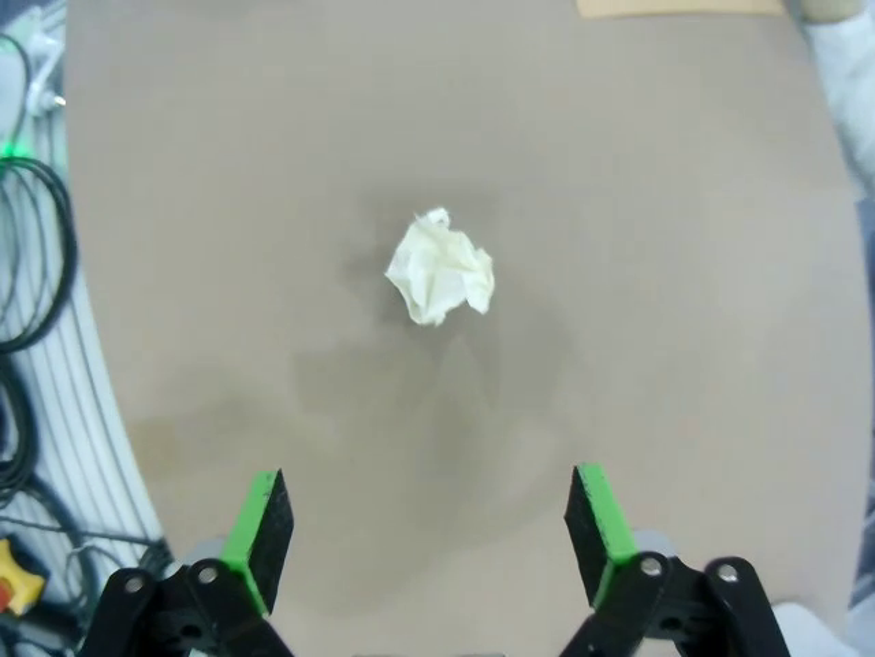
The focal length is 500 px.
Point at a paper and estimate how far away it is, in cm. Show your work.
Pixel: (439, 273)
Opposite edges: (406, 305), (472, 244)
Size in pixels = √((472 − 406)² + (305 − 244)²) = 90 px
Actual size ≈ 5.1 cm
Distance from the camera = focal length × actual size ÷ size in pixels = 500 × 5.1 ÷ 90 = 28.3 cm
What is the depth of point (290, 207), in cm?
28.3
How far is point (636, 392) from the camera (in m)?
0.306
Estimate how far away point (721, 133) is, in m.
0.289
